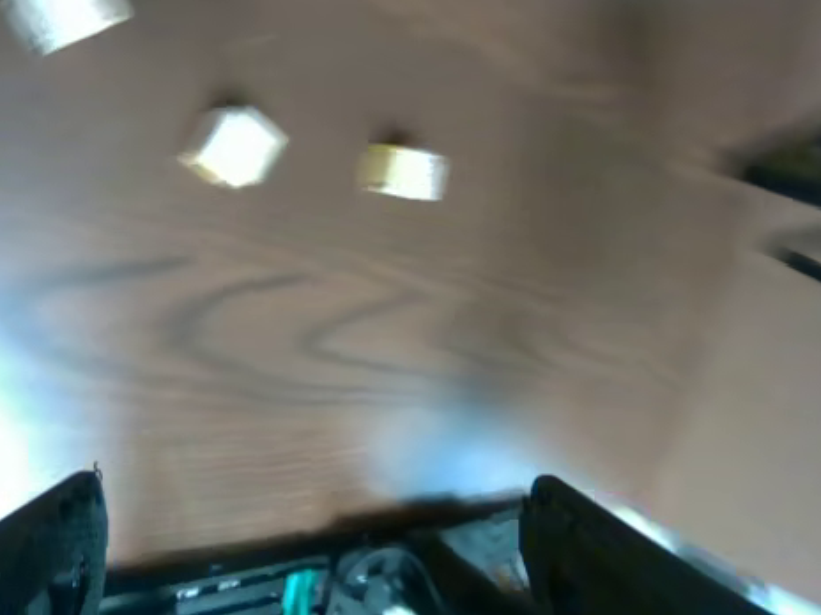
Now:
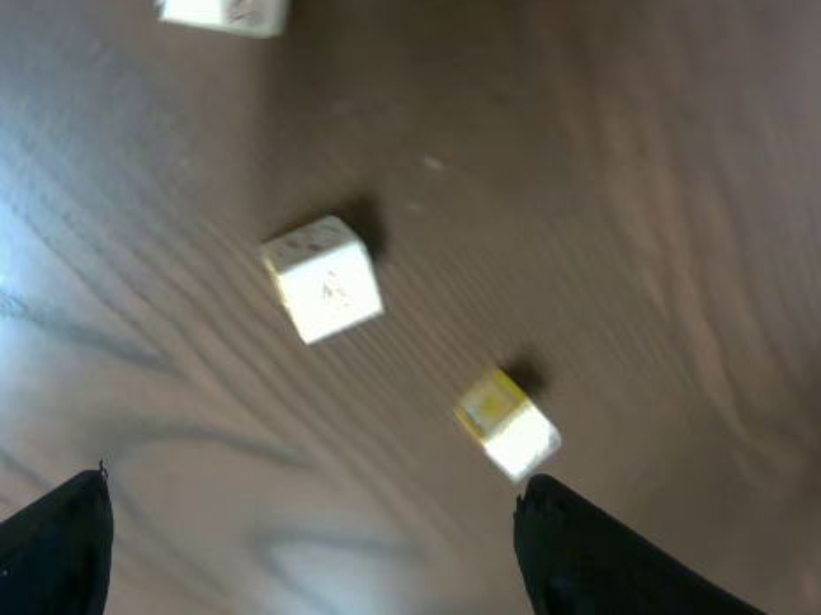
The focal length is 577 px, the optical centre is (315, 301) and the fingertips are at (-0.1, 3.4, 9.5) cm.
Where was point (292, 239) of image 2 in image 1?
[193, 137]
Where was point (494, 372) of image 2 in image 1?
[368, 147]
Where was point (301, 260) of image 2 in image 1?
[204, 143]
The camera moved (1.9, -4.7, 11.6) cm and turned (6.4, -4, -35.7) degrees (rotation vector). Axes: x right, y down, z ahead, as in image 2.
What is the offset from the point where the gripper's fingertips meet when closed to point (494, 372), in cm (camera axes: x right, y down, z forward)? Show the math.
In image 1: (368, 147)
Lens distortion: small
Without the rotation = (368, 147) rotated by (-6.4, 4, 35.7) degrees = (466, 280)
Disparity in y = 280 − 372 = -92 px
Pixels from centre = 280 − 301 = -21 px
Depth = (focal length × move down − pixels from centre × move ahead) ÷ disparity = (577 × (-4.7) − (-21) × 11.6) ÷ (-92) = (-2711.9 − (-243.6)) ÷ (-92) = -2468.3 ÷ (-92) = 26.8 cm
Right of the camera = (x − centre x) × depth ÷ focal length = (494 − 315) × 26.8 ÷ 577 = 8.3 cm
Down from the camera = (y − centre y) × depth ÷ focal length = (372 − 301) × 26.8 ÷ 577 = 3.3 cm
From the fingertips = (right, down, depth) − fingertips = (8.3, 3.3, 26.8) − (-0.1, 3.4, 9.5) = (8.4, -0.1, 17.3) cm
Would the fingertips close on that exact spot? no
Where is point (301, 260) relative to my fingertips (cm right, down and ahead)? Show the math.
In image 1: (204, 143)
Lens distortion: small
Without the rotation = (204, 143) rotated by (-6.4, 4, 35.7) degrees = (335, 186)
Disparity in y = 186 − 260 = -74 px
Pixels from centre = 186 − 301 = -115 px
Depth = (focal length × move down − pixels from centre × move ahead) ÷ disparity = (577 × (-4.7) − (-115) × 11.6) ÷ (-74) = (-2711.9 − (-1334)) ÷ (-74) = -1377.9 ÷ (-74) = 18.6 cm
Right of the camera = (x − centre x) × depth ÷ focal length = (301 − 315) × 18.6 ÷ 577 = -0.5 cm
Down from the camera = (y − centre y) × depth ÷ focal length = (260 − 301) × 18.6 ÷ 577 = -1.3 cm
From the fingertips = (right, down, depth) − fingertips = (-0.5, -1.3, 18.6) − (-0.1, 3.4, 9.5) = (-0.4, -4.7, 9.1) cm
Would the fingertips close on that exact spot? no
